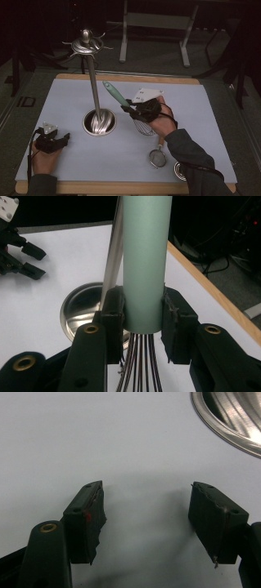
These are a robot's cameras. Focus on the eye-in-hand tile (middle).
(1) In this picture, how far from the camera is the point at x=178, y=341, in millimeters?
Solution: 78
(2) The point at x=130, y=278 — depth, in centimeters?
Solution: 9.3
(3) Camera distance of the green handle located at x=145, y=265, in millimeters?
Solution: 89
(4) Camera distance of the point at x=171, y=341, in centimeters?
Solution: 8.0
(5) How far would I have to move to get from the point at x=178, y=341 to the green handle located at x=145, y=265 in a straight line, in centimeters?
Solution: 3.9
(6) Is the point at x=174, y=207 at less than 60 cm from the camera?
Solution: no
